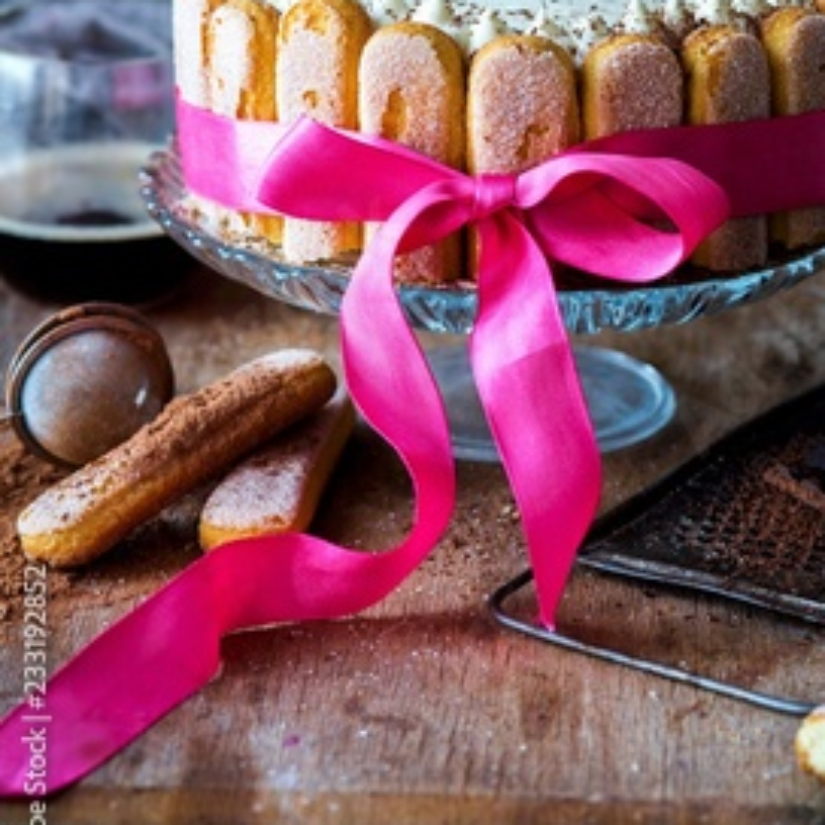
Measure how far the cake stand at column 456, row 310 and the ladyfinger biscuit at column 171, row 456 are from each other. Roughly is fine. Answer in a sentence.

It comes to 10 cm.

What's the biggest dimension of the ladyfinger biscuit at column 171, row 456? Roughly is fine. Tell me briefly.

Maybe 11 cm.

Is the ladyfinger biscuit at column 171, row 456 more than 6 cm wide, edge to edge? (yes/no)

no

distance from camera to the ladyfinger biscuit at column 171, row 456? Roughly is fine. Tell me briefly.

Roughly 105 cm from the viewpoint.

